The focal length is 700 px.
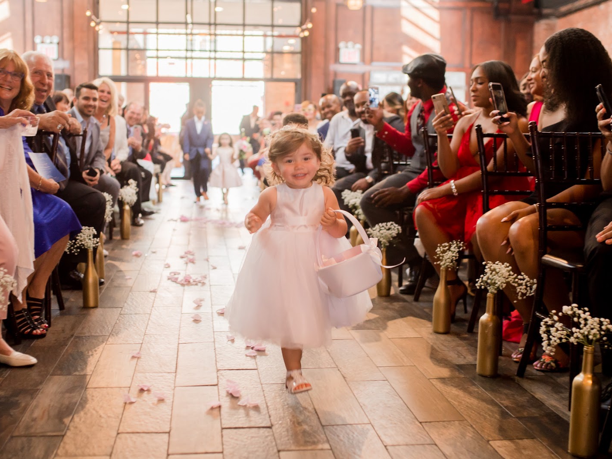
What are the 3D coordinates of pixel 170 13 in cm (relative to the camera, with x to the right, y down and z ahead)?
(-309, -495, 1596)

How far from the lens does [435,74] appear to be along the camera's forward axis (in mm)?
4916

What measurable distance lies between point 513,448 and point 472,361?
39.3 inches

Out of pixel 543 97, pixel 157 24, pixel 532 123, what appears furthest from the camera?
pixel 157 24

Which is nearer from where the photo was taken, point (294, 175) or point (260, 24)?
point (294, 175)

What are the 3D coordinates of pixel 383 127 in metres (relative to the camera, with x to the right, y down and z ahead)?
(0.59, -0.77, 5.30)

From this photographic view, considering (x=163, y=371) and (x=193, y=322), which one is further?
(x=193, y=322)

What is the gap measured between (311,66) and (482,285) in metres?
13.5

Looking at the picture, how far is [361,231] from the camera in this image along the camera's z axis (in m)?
2.75

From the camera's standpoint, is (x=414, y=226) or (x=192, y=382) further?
(x=414, y=226)

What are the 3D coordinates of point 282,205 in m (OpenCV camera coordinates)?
(-0.10, -0.10, 2.99)

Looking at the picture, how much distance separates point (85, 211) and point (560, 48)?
3184 mm

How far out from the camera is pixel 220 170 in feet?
37.8

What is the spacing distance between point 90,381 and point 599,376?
7.37 ft

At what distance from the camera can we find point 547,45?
343 cm

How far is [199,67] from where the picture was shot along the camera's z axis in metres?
16.3

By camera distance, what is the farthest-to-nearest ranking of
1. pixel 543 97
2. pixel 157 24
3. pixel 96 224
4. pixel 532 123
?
pixel 157 24, pixel 96 224, pixel 543 97, pixel 532 123

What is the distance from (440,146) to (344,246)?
1.45 metres

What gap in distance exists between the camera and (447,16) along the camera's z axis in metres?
16.5

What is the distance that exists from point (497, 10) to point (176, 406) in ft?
51.4

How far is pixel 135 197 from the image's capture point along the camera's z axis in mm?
7168

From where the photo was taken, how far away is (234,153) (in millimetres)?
11769

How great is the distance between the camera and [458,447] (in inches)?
95.7
